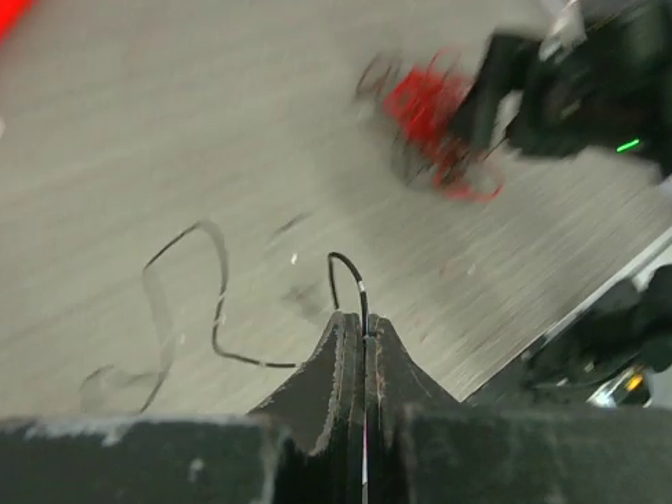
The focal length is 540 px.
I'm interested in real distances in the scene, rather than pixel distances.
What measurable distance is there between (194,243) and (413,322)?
0.674ft

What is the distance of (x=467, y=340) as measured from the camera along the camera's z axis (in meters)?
0.512

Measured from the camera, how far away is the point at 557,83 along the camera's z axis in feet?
1.326

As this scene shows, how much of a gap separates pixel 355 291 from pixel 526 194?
24.9 centimetres

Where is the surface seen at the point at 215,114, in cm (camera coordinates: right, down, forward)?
(-10.4, -11.9, 48.0)

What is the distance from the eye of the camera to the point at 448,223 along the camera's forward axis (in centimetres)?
54.3

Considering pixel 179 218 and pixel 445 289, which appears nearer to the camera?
pixel 179 218

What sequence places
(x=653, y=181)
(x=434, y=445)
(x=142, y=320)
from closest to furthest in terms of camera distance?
(x=434, y=445)
(x=142, y=320)
(x=653, y=181)

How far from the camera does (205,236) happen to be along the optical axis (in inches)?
17.55

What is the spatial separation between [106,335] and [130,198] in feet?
0.350

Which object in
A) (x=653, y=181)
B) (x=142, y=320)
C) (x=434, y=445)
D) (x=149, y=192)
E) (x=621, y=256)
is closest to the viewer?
(x=434, y=445)

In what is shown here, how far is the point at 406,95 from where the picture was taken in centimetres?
54.9

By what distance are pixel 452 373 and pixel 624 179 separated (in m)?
0.381

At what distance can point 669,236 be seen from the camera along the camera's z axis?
2.223 feet

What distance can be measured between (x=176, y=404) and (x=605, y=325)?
41.7cm

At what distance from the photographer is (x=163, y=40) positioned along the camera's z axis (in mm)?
481

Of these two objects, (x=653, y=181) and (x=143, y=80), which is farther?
(x=653, y=181)

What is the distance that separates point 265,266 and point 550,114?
10.17 inches

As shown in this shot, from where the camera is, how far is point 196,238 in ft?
1.451

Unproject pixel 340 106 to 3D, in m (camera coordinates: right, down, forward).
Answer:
(0.005, -0.142, 0.533)

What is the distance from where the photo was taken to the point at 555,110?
40.2cm

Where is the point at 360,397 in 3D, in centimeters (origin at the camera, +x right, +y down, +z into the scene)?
(0.4, 2.4, 8.9)

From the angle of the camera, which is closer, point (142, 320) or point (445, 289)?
point (142, 320)
